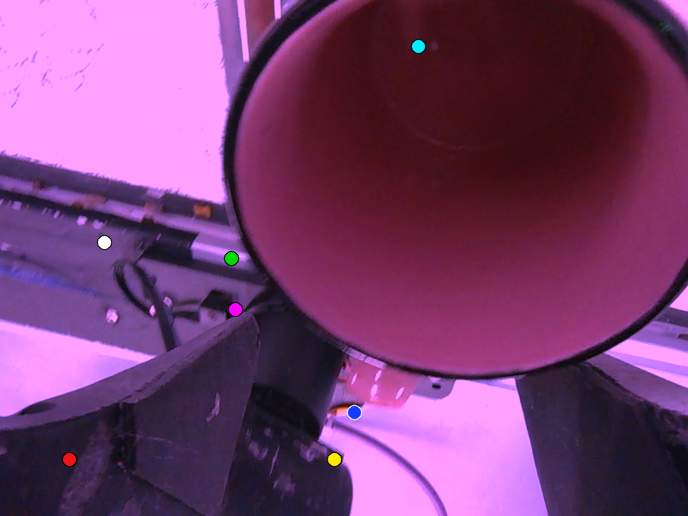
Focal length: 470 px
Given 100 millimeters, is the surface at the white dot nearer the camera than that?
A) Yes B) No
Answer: B
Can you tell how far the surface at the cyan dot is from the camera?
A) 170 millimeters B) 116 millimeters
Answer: A
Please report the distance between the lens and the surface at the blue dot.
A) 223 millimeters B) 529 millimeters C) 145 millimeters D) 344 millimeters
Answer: D
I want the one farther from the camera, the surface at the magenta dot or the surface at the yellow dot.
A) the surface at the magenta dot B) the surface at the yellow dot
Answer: A
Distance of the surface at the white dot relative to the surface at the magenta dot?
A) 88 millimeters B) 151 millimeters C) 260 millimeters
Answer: A
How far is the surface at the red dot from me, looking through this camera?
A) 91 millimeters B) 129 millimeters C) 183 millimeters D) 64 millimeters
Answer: D
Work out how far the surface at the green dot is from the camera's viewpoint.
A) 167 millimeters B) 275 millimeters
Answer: B
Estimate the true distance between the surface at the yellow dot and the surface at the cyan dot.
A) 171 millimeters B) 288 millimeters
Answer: A
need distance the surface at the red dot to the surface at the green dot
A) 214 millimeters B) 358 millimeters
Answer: A
